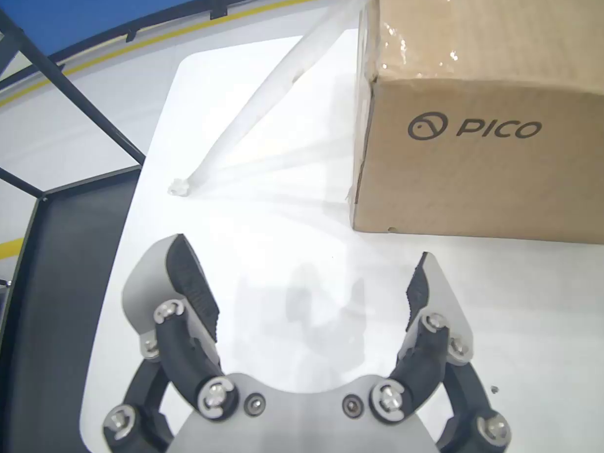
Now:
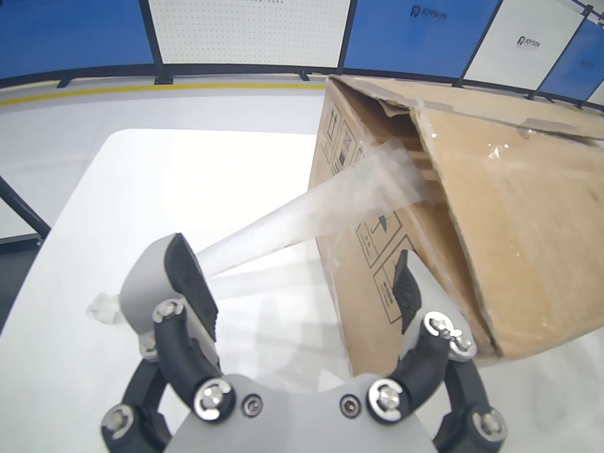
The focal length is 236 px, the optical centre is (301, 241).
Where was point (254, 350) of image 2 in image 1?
[313, 227]
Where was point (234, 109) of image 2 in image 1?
[291, 29]
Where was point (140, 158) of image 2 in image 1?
[208, 77]
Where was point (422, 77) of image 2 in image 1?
out of view
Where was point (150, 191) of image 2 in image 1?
[219, 104]
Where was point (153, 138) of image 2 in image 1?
[216, 56]
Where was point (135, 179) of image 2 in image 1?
[206, 96]
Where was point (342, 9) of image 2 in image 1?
out of view
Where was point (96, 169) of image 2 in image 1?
[174, 92]
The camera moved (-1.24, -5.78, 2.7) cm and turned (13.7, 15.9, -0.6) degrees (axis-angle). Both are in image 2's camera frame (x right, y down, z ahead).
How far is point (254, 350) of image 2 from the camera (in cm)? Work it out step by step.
In image 1: (313, 227)
Lens distortion: small
Without the rotation = (313, 227) rotated by (-13.7, -15.9, 0.6) degrees = (246, 284)
Disparity in y = 284 - 350 = -66 px
Pixels from centre = 284 - 241 = 43 px
Depth = (focal length * move down - pixels from centre * move ahead) / disparity = (236 * (-5.78) - 43 * 2.7) / (-66) = (-1364.08 - 116.1) / (-66) = -1480.18 / (-66) = 22.4 cm
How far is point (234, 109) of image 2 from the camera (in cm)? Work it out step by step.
In image 1: (291, 29)
Lens distortion: too large to triangulate
Depth by eye: about 166.8 cm
